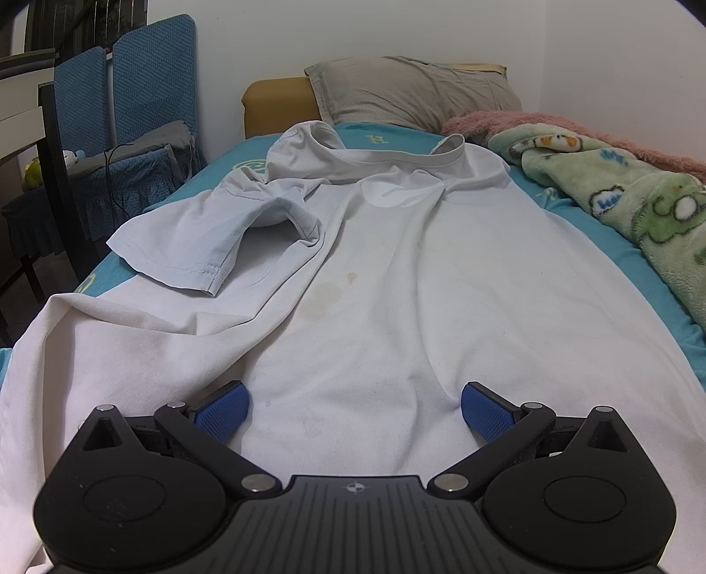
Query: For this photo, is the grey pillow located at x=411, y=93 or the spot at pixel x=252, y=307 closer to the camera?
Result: the spot at pixel x=252, y=307
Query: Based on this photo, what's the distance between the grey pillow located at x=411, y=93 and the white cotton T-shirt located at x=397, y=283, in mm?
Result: approximately 865 mm
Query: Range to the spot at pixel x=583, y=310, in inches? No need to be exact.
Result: approximately 8 in
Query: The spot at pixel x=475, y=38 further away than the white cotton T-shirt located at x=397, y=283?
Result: yep
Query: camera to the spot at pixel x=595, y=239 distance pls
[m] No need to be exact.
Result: approximately 0.37 m
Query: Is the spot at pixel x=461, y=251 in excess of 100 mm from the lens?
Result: yep
